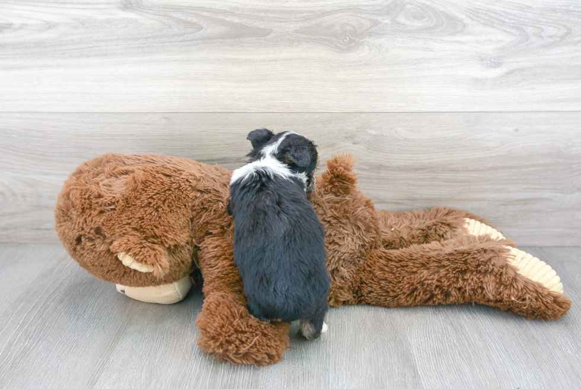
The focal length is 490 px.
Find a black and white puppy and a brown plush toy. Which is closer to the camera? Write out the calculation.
Black and white puppy: at (280, 231), depth: about 56.7 cm
Brown plush toy: at (361, 246), depth: about 69.3 cm
Compare the depths: 56.7 < 69.3
Closer to the camera: black and white puppy
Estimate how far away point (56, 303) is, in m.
0.701
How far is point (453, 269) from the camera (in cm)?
66.2
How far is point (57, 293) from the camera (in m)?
0.724
